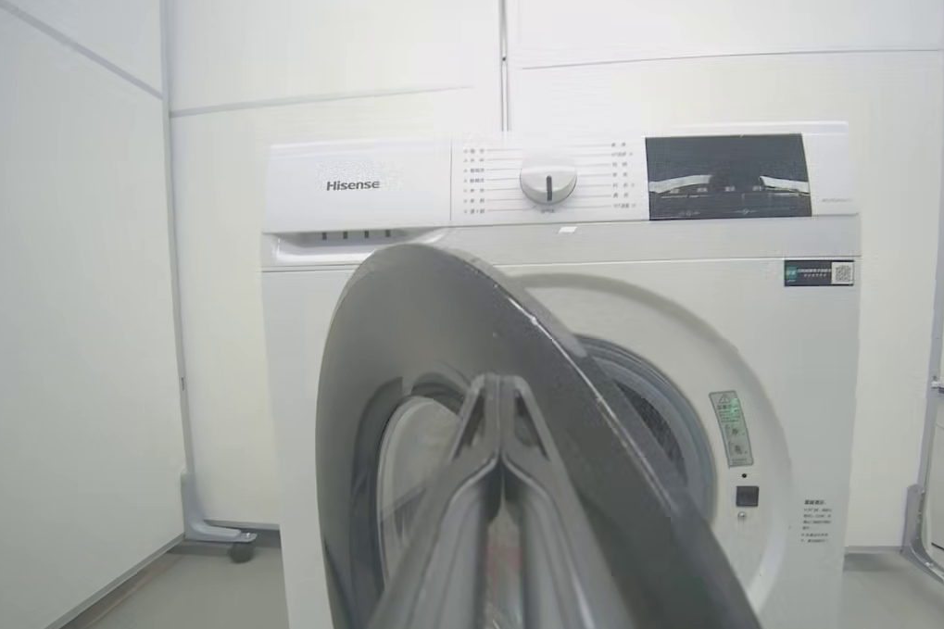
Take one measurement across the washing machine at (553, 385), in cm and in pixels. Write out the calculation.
True span ≈ 54.8 cm
Edge pixels: (270, 385), (854, 385)
Span in pixels = 854 - 270 = 584 px
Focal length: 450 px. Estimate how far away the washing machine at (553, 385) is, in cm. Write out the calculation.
Depth = focal length · true span / span in pixels = 450 · 54.8 / 584 = 42.2 cm
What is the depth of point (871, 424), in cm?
97.2
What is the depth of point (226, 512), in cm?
106.4
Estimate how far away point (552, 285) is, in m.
0.421
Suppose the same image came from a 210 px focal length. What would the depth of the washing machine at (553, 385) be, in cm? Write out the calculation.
Depth = focal length · true span / span in pixels = 210 · 54.8 / 584 = 19.7 cm
